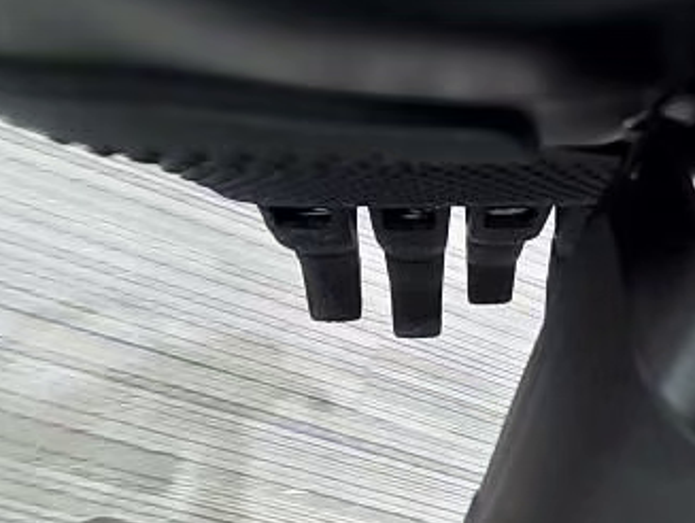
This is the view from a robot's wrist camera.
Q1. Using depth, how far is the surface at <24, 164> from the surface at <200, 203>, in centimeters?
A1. ~14.5 centimeters

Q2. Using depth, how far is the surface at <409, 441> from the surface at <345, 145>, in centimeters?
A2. ~58.7 centimeters

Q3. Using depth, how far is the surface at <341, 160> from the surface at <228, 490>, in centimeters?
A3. ~56.5 centimeters

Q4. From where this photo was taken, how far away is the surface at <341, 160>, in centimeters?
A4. I'd say 7.9 centimeters.

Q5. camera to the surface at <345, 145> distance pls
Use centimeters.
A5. About 7.2 centimeters from the camera.

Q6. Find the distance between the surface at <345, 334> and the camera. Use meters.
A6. 0.638 meters.

